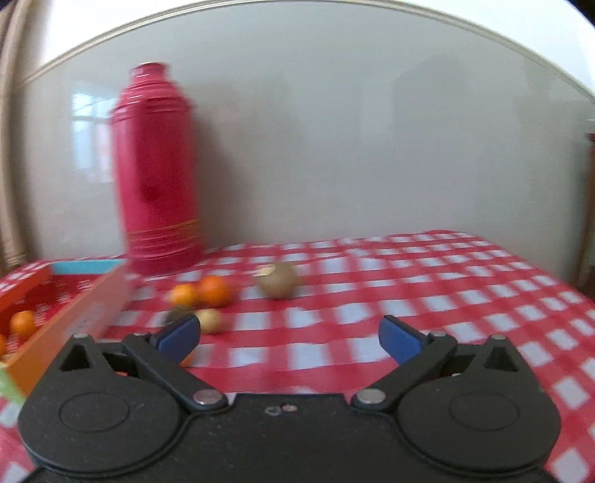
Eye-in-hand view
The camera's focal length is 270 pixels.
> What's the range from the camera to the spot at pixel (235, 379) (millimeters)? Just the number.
207
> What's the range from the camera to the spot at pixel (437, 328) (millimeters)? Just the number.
249
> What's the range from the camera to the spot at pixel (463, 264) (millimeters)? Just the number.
386
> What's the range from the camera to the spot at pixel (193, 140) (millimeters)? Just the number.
493
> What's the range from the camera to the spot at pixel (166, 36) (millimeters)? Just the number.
414
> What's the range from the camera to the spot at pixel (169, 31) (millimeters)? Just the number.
411
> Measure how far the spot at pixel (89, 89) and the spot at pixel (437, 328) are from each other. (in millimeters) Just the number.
796
